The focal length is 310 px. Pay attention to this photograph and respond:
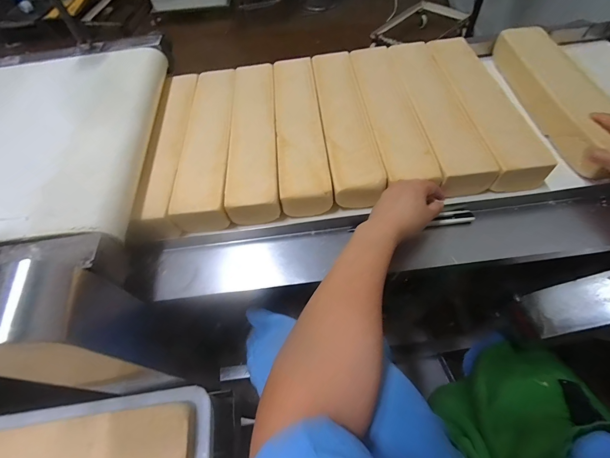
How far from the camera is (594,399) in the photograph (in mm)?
504

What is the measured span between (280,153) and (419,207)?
230 millimetres

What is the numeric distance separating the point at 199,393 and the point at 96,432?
0.448 ft

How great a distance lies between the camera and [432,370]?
1.07m

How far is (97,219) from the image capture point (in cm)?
38.1

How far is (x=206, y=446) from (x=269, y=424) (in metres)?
0.27

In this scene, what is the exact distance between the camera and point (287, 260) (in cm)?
45.6

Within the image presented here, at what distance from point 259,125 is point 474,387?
0.59m

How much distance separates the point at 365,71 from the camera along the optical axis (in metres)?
0.58

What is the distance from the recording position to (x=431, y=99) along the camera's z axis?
514mm

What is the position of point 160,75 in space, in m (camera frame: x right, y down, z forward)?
(-0.276, -0.293, 0.593)

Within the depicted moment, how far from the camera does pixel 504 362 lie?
601mm

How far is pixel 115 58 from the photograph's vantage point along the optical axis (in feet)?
1.94

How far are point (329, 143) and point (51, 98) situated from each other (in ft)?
1.73

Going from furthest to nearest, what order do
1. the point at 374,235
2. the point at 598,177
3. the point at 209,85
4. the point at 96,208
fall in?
the point at 209,85 > the point at 598,177 > the point at 96,208 > the point at 374,235

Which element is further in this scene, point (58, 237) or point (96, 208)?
point (96, 208)

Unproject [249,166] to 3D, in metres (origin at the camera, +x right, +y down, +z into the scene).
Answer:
(-0.084, -0.095, 0.472)

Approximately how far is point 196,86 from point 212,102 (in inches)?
2.75

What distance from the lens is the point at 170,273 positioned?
0.43 metres

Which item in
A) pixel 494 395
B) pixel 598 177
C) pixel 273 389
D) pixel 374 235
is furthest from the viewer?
pixel 494 395

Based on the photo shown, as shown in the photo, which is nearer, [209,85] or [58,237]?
[58,237]

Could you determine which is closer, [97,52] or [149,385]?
[149,385]

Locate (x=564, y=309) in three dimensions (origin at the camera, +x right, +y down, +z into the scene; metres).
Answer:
(0.427, 0.132, 0.510)
